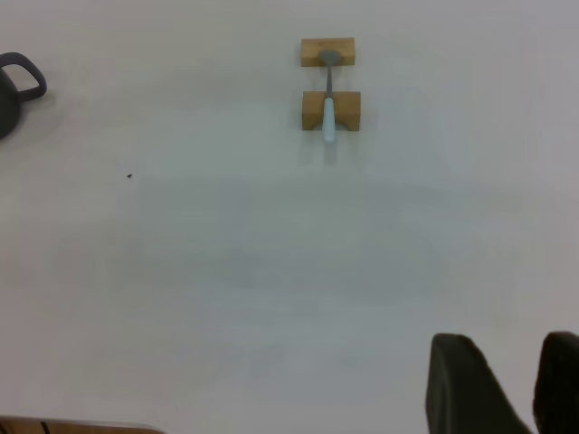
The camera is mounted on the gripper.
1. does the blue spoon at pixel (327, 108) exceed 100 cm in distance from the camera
No.
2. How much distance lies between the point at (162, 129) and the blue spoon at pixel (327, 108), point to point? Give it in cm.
Close to 18.4 cm.
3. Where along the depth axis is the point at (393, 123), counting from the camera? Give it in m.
About 0.599 m from the camera.
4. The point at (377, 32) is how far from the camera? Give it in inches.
Estimated at 26.3 in.
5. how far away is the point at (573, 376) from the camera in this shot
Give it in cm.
It's 11.4 cm away.
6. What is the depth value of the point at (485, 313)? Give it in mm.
Approximately 490 mm.
